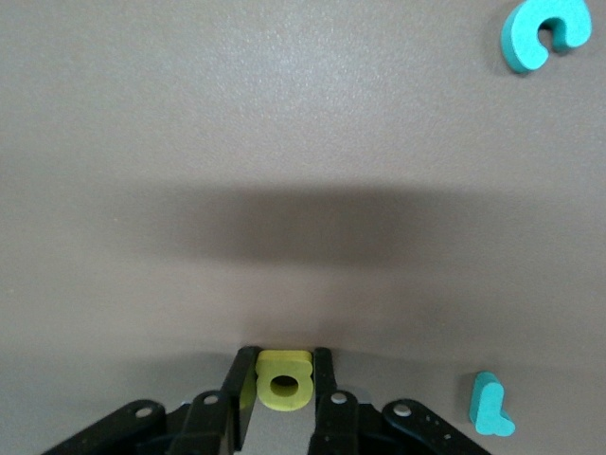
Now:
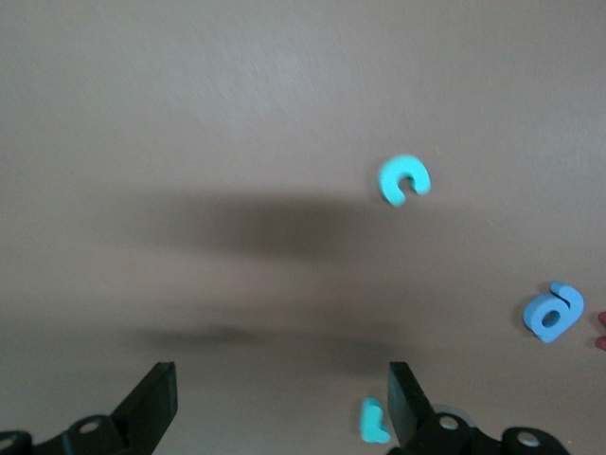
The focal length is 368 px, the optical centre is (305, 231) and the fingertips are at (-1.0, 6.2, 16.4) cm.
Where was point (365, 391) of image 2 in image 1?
[476, 364]
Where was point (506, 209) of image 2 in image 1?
out of view
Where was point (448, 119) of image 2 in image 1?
out of view
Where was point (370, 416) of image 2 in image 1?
[485, 399]
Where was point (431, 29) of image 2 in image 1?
out of view
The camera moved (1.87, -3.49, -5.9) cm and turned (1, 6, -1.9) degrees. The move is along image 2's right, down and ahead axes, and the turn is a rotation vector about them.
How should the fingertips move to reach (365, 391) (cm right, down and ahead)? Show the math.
Same point in image 1: (476, 364)
Lens distortion: small
Corrected for the turn = (476, 364) rotated by (-1, -6, 1.9) degrees = (428, 370)
Parallax in x = 428 − 365 = 63 px
Pixels from centre = 428 − 305 = 123 px
Depth = (focal length × move right − pixels from centre × move ahead) ÷ parallax = (368 × 1.87 − 123 × (-5.9)) ÷ 63 = (688.16 − (-725.7)) ÷ 63 = 1413.86 ÷ 63 = 22.4 cm
Right of the camera = (x − centre x) × depth ÷ focal length = (365 − 305) × 22.4 ÷ 368 = 3.7 cm
Down from the camera = (y − centre y) × depth ÷ focal length = (391 − 231) × 22.4 ÷ 368 = 9.7 cm
From the fingertips = (right, down, depth) − fingertips = (3.7, 9.7, 22.4) − (-1.0, 6.2, 16.4) = (4.7, 3.5, 6.0) cm
Would the fingertips close on that exact spot? no
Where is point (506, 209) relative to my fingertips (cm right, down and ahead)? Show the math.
Same point in image 1: out of view, so can't triangulate
Estimated depth ≈ 20.0 cm
Right of the camera = (x − centre x) × depth ÷ focal length = (506 − 305) × 20.0 ÷ 368 = 10.9 cm
Down from the camera = (y − centre y) × depth ÷ focal length = (209 − 231) × 20.0 ÷ 368 = -1.2 cm
From the fingertips = (right, down, depth) − fingertips = (10.9, -1.2, 20.0) − (-1.0, 6.2, 16.4) = (11.9, -7.4, 3.6) cm
Would the fingertips close on that exact spot? no
